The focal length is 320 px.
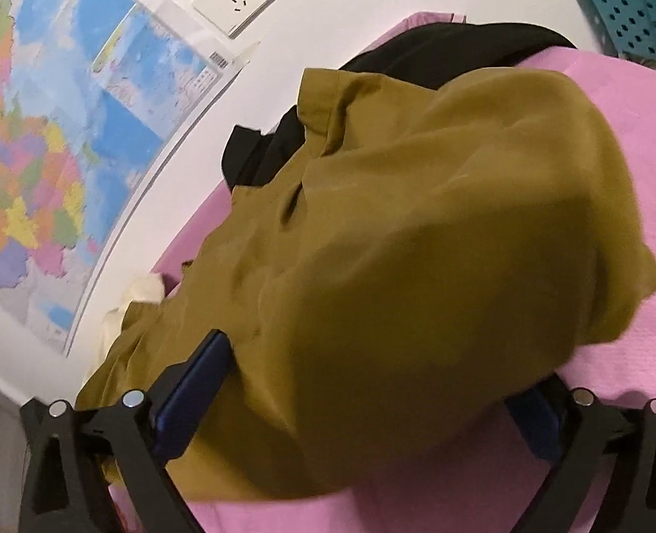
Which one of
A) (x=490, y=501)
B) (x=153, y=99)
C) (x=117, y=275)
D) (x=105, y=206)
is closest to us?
(x=490, y=501)

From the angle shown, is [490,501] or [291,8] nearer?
[490,501]

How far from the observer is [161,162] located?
435mm

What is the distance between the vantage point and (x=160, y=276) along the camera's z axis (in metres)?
0.517

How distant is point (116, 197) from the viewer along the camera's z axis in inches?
17.79

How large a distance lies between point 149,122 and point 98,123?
0.099 m

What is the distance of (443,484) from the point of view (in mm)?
101

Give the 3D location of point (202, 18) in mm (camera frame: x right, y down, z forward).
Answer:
(-185, -338, 311)

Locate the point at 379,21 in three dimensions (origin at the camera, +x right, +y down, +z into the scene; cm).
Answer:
(6.8, -35.7, 35.4)

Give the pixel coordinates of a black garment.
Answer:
(435, 53)

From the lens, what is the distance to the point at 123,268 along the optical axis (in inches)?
21.42

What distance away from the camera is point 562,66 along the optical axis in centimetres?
14.5

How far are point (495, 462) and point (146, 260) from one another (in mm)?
621

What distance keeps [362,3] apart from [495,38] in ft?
0.854

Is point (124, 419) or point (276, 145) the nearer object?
point (124, 419)

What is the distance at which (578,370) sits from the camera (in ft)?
0.277

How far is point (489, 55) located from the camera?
182 millimetres

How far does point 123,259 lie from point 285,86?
44.2 cm
